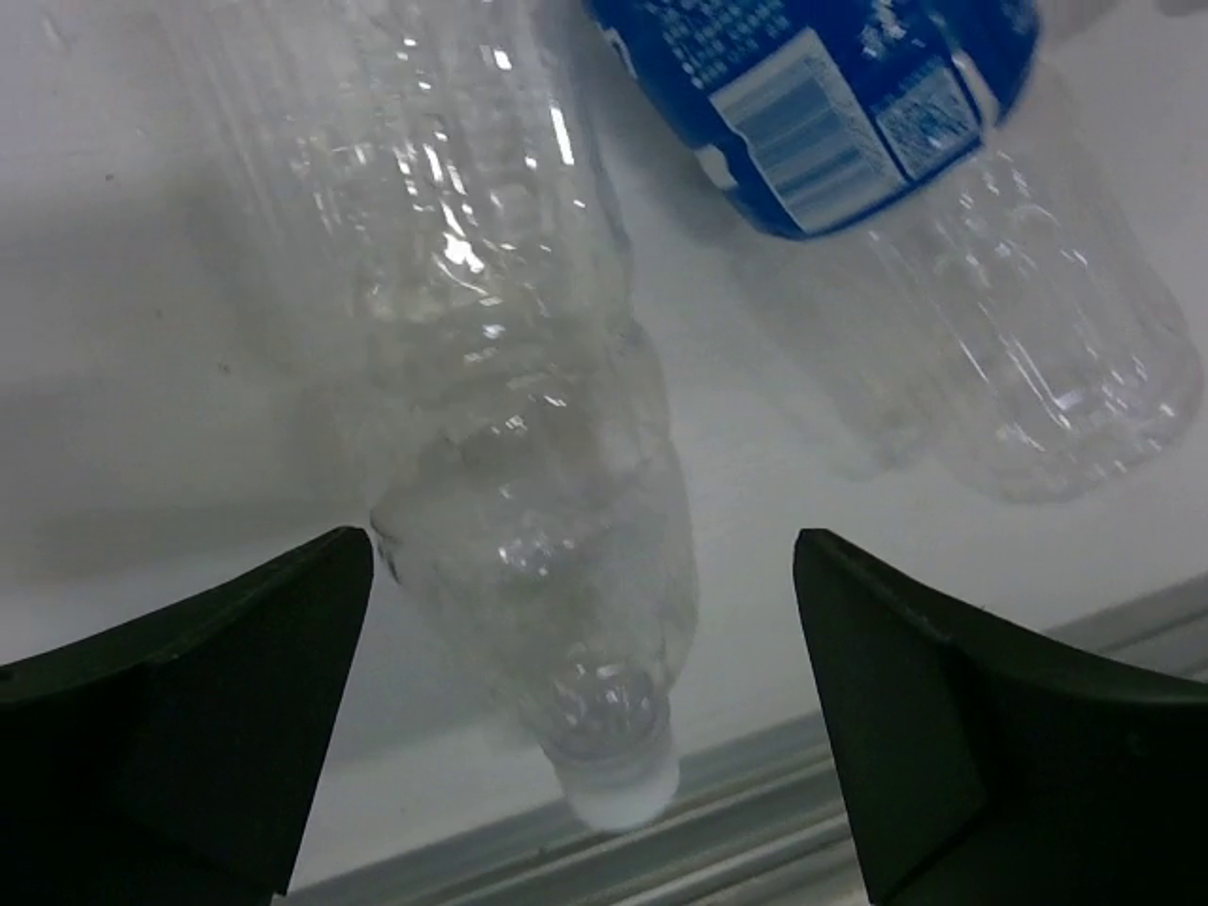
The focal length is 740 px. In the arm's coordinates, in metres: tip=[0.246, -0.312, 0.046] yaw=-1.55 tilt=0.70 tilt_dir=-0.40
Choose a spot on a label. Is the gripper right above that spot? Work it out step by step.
Label: pixel (820, 112)
Spot straight below the gripper: (531, 485)
Error right in the picture ~ 0.042 m
Error up in the picture ~ 0.080 m
Picture right, in the arm's axes = (cos(yaw), sin(yaw)) = (cos(-1.55), sin(-1.55)) = (0.021, -1.000)
Picture up, in the arm's axes = (-sin(yaw), cos(yaw)) = (1.000, 0.021)
Move = error right * picture right + error up * picture up = 0.042 * (0.021, -1.000) + 0.080 * (1.000, 0.021) = (0.081, -0.040) m
Goal = tip + move = (0.246, -0.312) + (0.081, -0.040) = (0.327, -0.352) m
Length of the move = sqrt(0.081**2 + (-0.040)**2) = 0.090 m
Lined up (within 0.02 m)? 0.090 >= 0.02, so no
